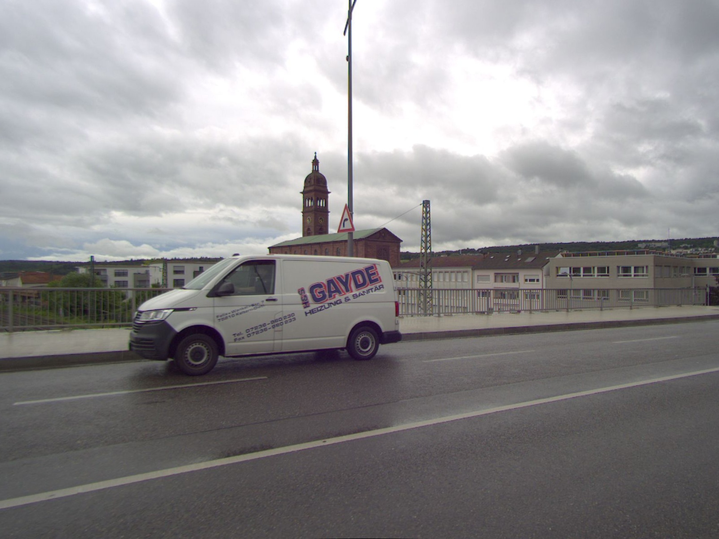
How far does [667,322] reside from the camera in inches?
611

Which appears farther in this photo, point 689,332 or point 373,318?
point 689,332

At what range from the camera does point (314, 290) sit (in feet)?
26.1

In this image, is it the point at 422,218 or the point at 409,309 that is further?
the point at 422,218

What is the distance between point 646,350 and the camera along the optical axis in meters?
8.88

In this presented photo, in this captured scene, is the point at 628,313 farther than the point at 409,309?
Yes

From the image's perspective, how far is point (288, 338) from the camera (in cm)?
761

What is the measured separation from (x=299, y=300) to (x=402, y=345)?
8.19ft

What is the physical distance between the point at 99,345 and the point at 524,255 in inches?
2946

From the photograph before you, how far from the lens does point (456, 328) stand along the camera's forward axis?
1256cm

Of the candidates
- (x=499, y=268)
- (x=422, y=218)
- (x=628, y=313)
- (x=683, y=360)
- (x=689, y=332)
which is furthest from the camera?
(x=499, y=268)

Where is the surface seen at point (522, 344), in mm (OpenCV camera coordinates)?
(3593, 1596, 9673)

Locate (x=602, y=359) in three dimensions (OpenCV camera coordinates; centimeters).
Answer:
(441, 156, 791)

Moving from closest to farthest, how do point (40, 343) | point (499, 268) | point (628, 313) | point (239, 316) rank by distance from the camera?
point (239, 316), point (40, 343), point (628, 313), point (499, 268)

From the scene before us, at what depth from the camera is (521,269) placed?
73964 millimetres

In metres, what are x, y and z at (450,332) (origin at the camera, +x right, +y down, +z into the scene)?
(2.54, 1.69, 12.33)

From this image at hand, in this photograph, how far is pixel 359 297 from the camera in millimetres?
8322

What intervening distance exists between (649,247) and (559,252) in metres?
13.9

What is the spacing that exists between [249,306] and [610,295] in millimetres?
19952

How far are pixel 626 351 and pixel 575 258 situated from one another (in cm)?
6427

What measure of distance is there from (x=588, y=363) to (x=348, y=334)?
4.15 meters

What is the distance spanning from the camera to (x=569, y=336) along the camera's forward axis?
1128 cm

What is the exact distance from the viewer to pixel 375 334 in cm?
852
